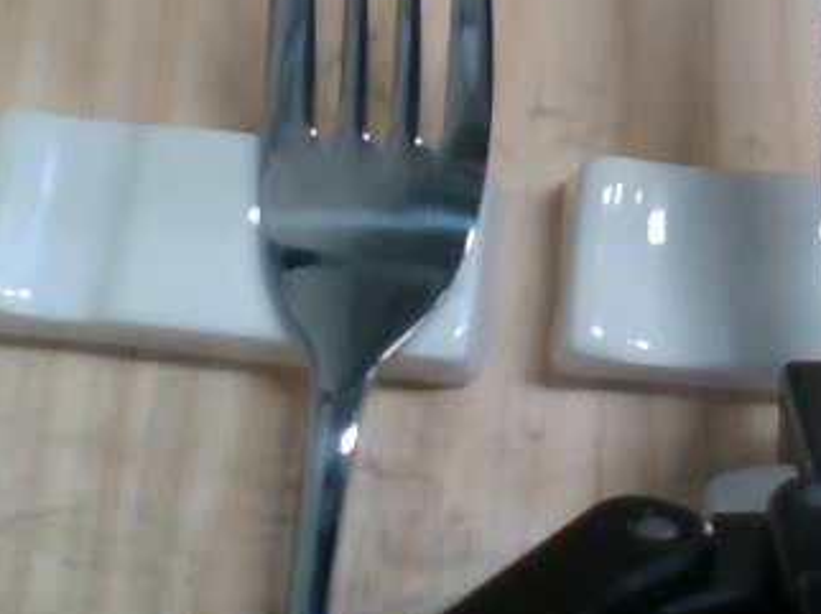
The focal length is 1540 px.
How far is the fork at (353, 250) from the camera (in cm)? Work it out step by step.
Real size ~ 2.9 cm
Opposite edges: (258, 244), (464, 258)
Apparent size = sqrt((464 - 258)**2 + (258 - 244)**2) = 206 px
Depth = focal length * real size / apparent size = 1540 * 2.9 / 206 = 21.7 cm
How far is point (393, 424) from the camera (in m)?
0.227
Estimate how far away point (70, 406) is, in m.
0.226
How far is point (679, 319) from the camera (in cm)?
21.9
